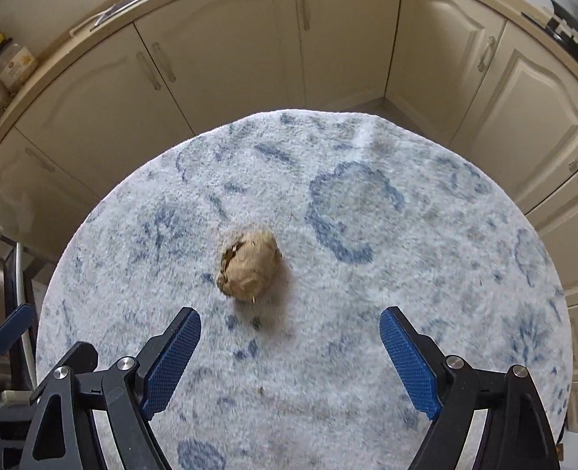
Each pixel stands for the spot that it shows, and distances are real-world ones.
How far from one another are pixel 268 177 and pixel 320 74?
793 millimetres

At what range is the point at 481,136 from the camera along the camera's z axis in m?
0.65

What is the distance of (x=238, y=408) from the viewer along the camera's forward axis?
129mm

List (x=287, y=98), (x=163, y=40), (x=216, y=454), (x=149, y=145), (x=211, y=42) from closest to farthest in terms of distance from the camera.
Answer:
(x=216, y=454) → (x=163, y=40) → (x=211, y=42) → (x=149, y=145) → (x=287, y=98)

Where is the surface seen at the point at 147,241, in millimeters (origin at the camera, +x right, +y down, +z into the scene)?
(-108, 5, 176)

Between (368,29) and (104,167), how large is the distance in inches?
39.26

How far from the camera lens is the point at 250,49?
22.86 inches

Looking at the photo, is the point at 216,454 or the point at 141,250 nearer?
the point at 216,454

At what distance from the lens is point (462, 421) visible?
41 mm

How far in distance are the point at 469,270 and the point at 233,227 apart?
16.7 centimetres

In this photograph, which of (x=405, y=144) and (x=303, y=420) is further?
(x=405, y=144)

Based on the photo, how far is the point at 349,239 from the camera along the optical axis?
161 millimetres

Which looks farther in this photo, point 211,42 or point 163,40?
point 211,42

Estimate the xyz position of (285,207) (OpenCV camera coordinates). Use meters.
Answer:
(-0.002, -0.018, 0.174)

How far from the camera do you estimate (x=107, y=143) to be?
0.59 meters

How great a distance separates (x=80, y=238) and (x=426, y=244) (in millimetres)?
291

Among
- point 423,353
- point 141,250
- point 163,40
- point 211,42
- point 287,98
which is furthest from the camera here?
point 287,98

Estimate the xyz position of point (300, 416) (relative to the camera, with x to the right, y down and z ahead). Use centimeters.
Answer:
(0.7, 10.7, 12.4)

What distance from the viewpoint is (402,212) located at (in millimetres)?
165

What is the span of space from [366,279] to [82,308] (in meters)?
0.23

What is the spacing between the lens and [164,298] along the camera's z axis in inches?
6.25

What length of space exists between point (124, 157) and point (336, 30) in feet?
2.58

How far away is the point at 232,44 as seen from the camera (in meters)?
0.54
